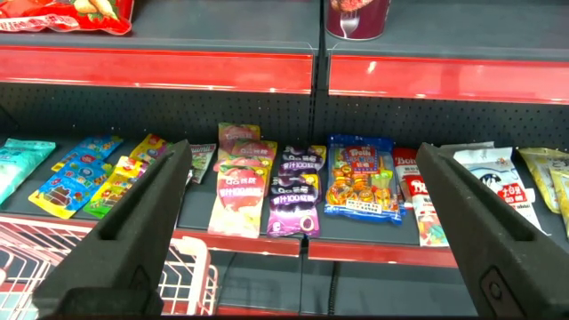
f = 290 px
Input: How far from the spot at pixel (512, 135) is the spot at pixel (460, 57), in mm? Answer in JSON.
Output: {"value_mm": 579}
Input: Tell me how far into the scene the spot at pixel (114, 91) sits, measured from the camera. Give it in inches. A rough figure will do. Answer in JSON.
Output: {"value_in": 30}
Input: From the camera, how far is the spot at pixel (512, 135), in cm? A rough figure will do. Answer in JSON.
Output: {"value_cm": 75}
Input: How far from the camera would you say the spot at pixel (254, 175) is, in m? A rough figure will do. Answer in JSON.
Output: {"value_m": 0.68}
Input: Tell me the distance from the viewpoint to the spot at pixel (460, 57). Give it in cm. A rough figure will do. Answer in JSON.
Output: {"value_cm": 32}
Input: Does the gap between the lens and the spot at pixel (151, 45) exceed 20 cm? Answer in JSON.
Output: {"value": true}
